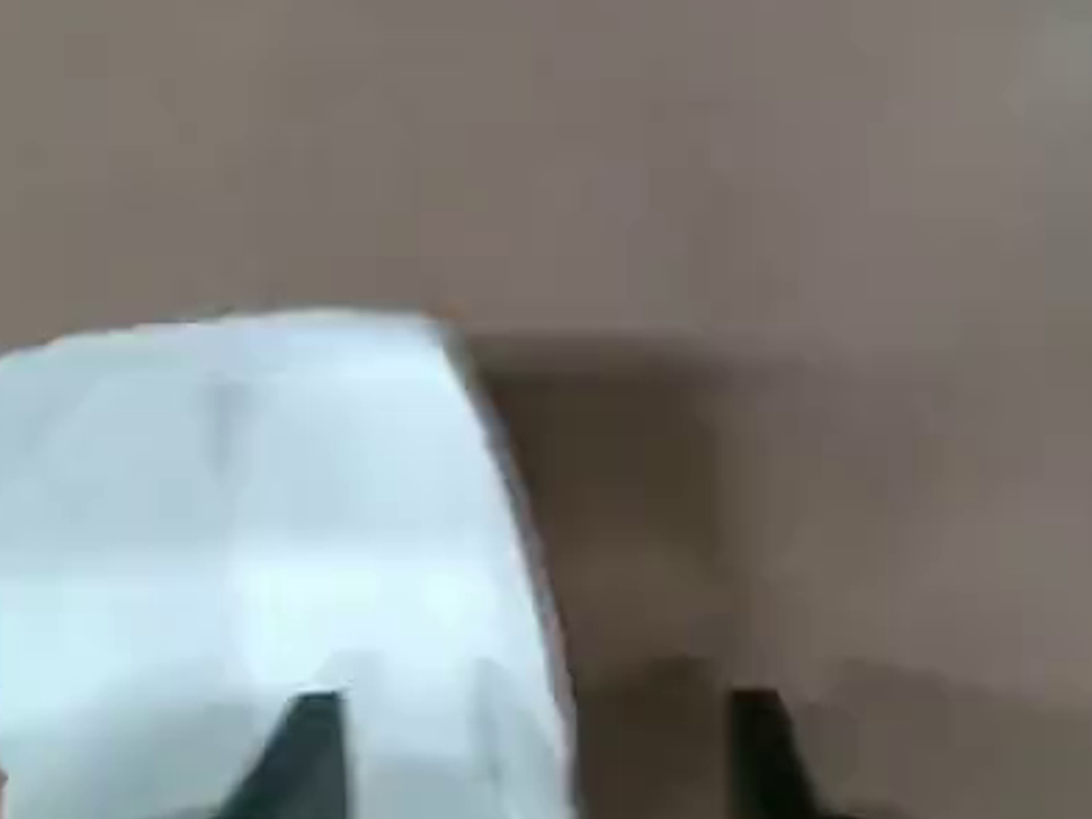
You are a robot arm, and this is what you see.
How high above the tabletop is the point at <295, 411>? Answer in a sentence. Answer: Its height is 2.1 cm.
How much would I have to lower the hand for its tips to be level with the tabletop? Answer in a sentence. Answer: The drop is 2.1 cm.
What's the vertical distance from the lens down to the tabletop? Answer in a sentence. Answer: The camera is at 16.7 cm.
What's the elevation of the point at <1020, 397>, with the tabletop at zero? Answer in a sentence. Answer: It's 0.0 cm up.
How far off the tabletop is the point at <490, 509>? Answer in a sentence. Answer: Its height is 1.9 cm.
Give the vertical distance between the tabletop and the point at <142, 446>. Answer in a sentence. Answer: Its height is 2.3 cm.
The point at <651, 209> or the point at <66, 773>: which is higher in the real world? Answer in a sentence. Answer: It's the point at <66, 773>.
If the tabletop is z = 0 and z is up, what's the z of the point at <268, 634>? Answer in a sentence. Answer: It's 1.9 cm up.
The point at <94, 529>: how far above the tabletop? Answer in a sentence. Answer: Its height is 2.3 cm.
